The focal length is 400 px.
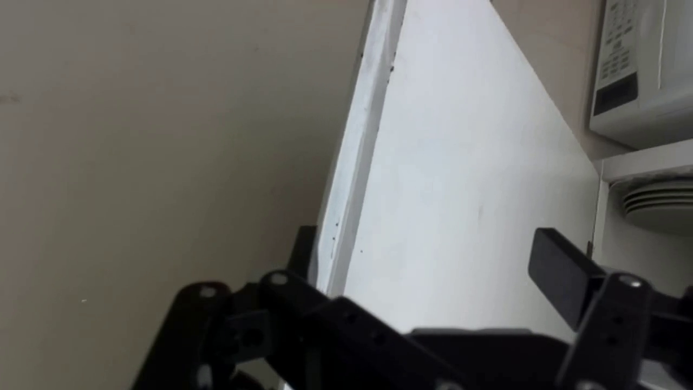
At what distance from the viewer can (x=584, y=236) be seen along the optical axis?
23.25 inches

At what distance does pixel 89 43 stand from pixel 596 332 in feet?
1.99

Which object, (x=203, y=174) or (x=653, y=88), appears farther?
(x=653, y=88)

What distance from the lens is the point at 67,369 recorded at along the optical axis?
465 millimetres

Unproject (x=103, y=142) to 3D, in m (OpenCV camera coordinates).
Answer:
(-0.307, -0.067, 0.497)

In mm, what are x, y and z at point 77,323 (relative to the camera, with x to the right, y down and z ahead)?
(-323, 151, 472)

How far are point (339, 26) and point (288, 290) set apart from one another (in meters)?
0.56

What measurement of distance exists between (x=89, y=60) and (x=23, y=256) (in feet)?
0.82

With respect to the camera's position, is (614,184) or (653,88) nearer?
(653,88)

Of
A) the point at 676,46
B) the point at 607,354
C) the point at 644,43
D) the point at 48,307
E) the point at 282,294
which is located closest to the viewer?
the point at 607,354

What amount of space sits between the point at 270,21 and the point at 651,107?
0.56 m

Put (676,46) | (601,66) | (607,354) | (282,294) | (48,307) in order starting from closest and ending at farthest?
(607,354), (282,294), (48,307), (676,46), (601,66)

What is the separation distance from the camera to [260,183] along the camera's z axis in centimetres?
54.6

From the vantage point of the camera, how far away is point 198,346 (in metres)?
0.09

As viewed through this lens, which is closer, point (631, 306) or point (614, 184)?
point (631, 306)

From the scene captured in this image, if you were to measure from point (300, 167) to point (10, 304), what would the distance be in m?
0.37

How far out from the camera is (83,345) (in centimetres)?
47.2

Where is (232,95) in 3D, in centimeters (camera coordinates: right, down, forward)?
(-16.1, -13.8, 54.5)

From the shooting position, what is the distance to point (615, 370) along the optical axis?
0.07m

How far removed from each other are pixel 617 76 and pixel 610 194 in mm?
191

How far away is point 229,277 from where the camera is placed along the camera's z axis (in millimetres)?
524

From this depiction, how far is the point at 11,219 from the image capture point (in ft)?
1.52

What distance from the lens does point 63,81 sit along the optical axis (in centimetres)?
48.9
